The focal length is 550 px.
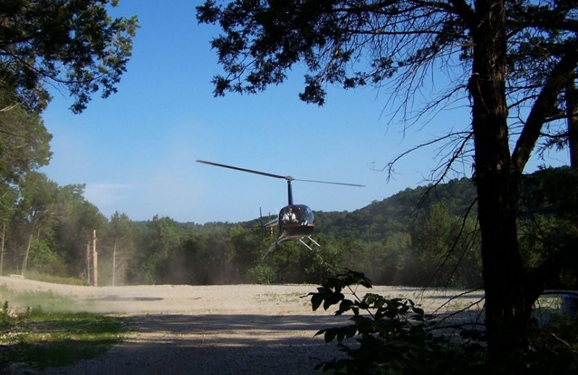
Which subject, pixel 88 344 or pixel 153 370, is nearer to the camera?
pixel 153 370

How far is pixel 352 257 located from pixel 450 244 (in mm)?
29919

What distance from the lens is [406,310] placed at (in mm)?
3078

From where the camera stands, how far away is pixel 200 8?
5.52 metres

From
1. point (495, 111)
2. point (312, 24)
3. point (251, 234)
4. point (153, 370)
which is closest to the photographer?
point (495, 111)

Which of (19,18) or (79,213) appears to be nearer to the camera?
(19,18)

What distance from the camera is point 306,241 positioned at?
109 feet

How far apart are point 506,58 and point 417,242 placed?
2269 cm

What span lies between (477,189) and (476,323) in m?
0.99

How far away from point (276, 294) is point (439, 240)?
16.2m

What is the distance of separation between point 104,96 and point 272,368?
4.73 m

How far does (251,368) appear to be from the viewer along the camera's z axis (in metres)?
7.37

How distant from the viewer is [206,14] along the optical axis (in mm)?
5469

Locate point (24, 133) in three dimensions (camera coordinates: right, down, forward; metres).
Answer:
(-12.93, -2.63, 26.69)

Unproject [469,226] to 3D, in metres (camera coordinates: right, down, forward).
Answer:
(1.42, 0.31, 4.29)

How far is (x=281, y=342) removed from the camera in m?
9.44

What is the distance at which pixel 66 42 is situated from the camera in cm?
732

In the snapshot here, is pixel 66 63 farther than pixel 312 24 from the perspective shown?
Yes

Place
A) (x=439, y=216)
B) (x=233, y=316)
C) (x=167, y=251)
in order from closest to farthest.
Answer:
(x=439, y=216) < (x=233, y=316) < (x=167, y=251)

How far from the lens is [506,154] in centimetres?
373

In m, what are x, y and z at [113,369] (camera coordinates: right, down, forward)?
(-2.39, 2.48, 7.43)

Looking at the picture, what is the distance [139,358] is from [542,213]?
654 cm

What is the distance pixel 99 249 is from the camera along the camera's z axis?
184 feet
